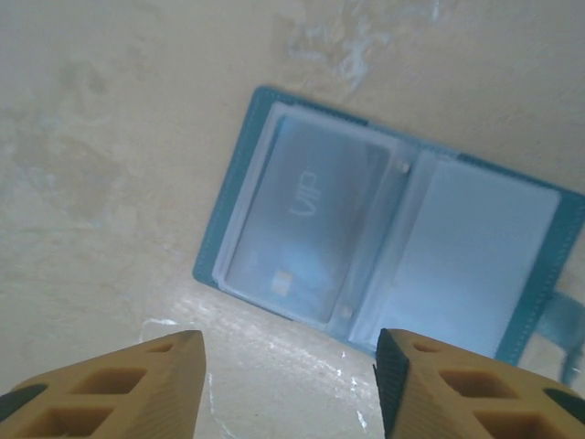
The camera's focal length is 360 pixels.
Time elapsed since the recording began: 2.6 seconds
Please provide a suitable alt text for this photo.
An open card holder containing a card marked "VIP" lies on a mottled surface in front of two gripper fingers.
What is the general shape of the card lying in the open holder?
Rectangular with rounded corners
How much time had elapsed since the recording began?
2.6 seconds
Give me the depth of the spot at pixel column 306, row 215. Answer in a sentence.
The scene depth at the spot at pixel column 306, row 215 is 6.8 inches.
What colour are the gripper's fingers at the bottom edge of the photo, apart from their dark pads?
The gripper's fingers are tan or orange-brown.
What's the distance from my viewpoint to the open wallet at pixel column 402, row 242? Answer in a sentence.
Relative to the camera, the open wallet at pixel column 402, row 242 sits at a depth of 6.5 inches.
